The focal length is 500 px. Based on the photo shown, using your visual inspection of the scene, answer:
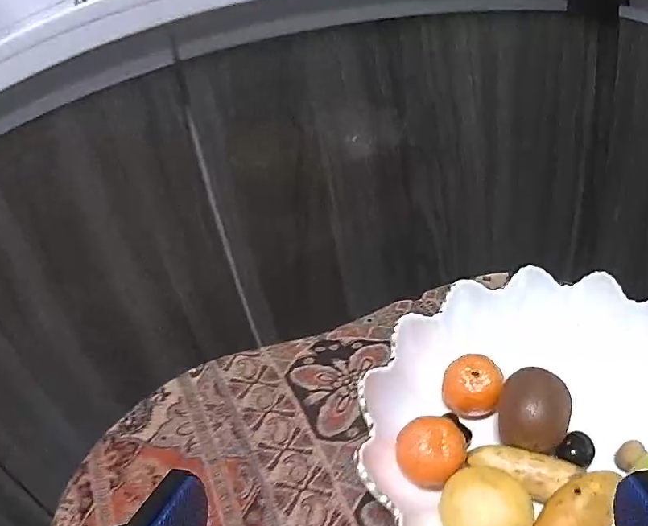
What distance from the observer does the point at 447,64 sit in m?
0.449

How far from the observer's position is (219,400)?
0.416m

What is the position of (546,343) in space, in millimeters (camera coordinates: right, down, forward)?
(179, 63, 369)

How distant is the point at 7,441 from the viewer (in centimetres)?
50.0

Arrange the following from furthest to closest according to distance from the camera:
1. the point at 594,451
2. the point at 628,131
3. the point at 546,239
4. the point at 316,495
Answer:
the point at 546,239 → the point at 628,131 → the point at 316,495 → the point at 594,451

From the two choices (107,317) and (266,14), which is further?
(107,317)

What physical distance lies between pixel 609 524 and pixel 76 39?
0.501 m

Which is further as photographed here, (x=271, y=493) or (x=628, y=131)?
(x=628, y=131)

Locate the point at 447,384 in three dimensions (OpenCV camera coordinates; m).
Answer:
(0.089, 0.088, 0.346)

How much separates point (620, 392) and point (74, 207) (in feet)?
1.604

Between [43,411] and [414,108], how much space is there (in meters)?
0.524

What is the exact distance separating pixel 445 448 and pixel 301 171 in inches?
11.31

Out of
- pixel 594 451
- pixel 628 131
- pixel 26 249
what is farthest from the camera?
pixel 628 131

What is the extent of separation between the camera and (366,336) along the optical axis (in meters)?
0.447

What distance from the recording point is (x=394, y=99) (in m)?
0.454

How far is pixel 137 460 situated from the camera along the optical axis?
0.373 metres

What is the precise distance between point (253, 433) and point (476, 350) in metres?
0.191

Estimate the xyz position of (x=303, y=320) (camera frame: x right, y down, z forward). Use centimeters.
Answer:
(-2.3, 6.4, 55.5)

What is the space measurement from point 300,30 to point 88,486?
419 millimetres

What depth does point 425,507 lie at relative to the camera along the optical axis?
27.1cm

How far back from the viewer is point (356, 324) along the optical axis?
46.8 centimetres

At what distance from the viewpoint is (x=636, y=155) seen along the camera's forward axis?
0.464 m
